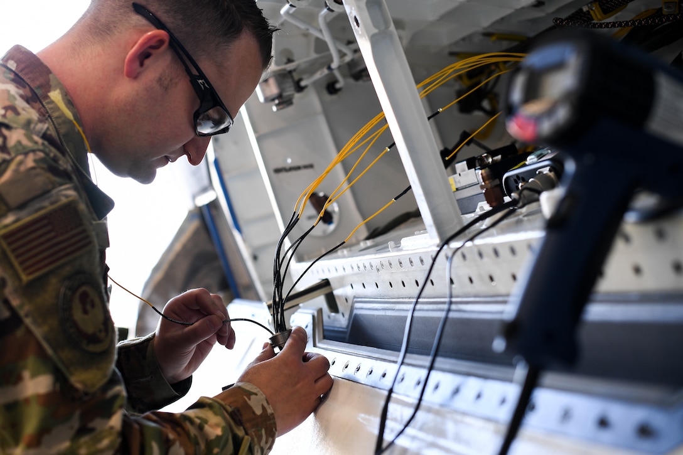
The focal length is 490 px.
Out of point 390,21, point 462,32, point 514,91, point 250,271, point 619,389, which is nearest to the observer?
point 514,91

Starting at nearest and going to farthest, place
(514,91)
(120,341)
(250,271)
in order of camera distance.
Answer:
(514,91)
(120,341)
(250,271)

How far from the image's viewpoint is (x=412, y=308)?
84cm

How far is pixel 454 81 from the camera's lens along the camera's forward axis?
2.46 meters

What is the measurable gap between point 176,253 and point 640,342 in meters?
3.23

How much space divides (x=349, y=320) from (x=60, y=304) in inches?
30.3

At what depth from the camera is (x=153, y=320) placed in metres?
3.31

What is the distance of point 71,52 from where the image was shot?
1028mm

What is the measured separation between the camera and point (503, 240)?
0.76m

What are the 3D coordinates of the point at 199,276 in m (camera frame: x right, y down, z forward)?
(-1.02, 0.35, 3.57)

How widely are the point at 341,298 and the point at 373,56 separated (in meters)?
0.67

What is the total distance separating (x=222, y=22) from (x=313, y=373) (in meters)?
0.81

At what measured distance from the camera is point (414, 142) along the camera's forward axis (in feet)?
3.41

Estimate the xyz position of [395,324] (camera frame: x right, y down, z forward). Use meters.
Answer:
(0.12, 0.22, 1.11)

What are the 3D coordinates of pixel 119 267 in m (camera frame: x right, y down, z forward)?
(-1.38, 0.25, 3.07)

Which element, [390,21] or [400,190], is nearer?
[390,21]

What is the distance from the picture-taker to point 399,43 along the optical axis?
1062 mm

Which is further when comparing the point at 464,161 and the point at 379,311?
the point at 464,161

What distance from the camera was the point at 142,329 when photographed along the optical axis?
322 cm

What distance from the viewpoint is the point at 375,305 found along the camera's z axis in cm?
120

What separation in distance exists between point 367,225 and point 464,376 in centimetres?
150

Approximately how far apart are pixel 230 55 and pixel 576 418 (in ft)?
3.33
